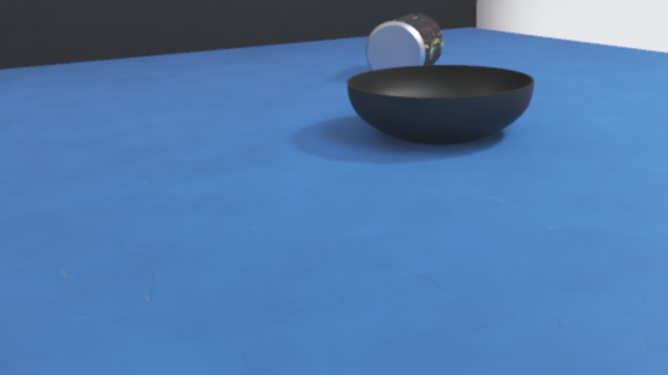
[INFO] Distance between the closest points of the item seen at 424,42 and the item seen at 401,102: 14.8 centimeters
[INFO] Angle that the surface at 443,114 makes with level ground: 77 deg
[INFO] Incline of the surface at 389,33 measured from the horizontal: 89 deg
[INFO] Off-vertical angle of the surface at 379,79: 8 deg
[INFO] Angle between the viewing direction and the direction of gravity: 71 deg
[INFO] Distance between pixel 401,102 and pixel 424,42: 30.8 centimeters
